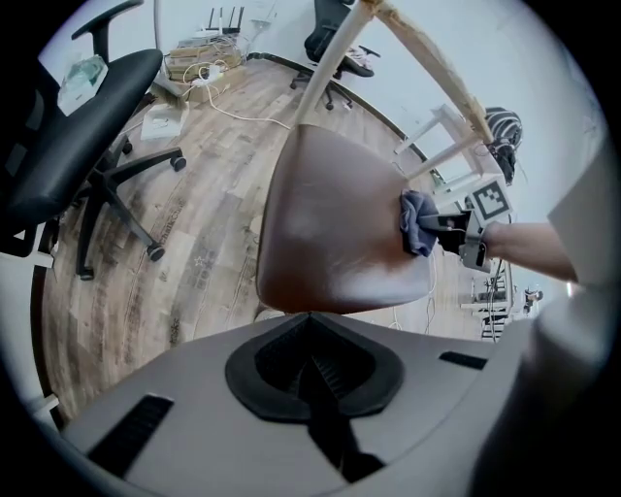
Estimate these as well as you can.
* **spatial distance the cloth at 412,223 to the seat at 330,233:** 0.206 m.
* **the seat at 330,233 observed depth:** 0.199 m.
* **depth reading for pixel 353,294:** 0.190 m.
* **distance to pixel 398,316 minus distance to the cloth at 412,223:** 0.528 m.
* **pixel 419,319 depth (from camera):** 0.896 m.
